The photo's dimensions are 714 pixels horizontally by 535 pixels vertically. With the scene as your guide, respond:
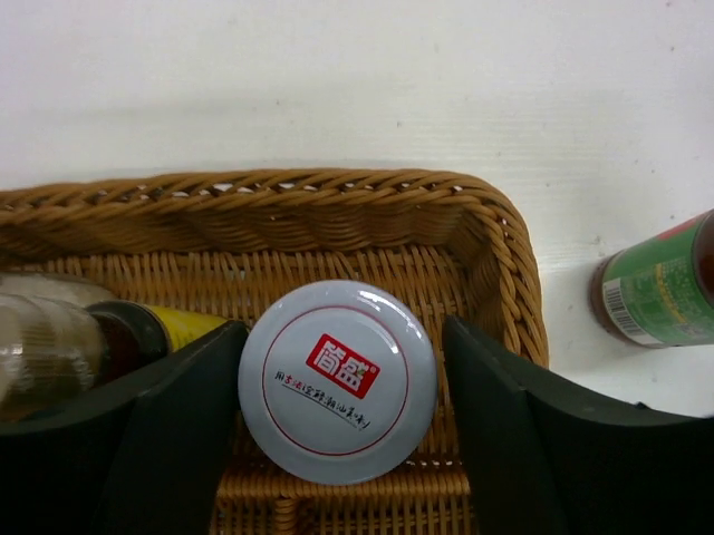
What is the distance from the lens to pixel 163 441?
8.7 cm

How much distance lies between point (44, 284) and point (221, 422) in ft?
0.441

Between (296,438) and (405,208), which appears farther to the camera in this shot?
(405,208)

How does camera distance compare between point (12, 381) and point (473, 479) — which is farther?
point (473, 479)

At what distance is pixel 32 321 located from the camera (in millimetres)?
87

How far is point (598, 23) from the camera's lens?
0.273m

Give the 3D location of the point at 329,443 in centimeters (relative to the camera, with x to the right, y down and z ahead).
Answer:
(-0.9, 5.2, 13.2)

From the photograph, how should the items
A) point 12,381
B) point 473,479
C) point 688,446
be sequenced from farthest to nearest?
1. point 473,479
2. point 12,381
3. point 688,446

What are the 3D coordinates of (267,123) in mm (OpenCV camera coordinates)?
(-56, -91, 269)

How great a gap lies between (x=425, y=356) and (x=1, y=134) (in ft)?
1.008

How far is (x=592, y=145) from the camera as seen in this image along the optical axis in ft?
0.839

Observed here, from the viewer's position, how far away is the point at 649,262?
185 millimetres

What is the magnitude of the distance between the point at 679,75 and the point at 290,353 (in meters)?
0.290

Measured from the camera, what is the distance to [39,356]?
8.6cm

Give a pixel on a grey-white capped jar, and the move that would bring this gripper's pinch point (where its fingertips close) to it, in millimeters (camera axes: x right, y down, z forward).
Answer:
(337, 385), offset (-2, 15, -16)

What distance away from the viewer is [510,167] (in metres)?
0.255

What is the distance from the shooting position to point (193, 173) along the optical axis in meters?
0.198

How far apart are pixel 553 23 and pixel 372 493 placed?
290 mm
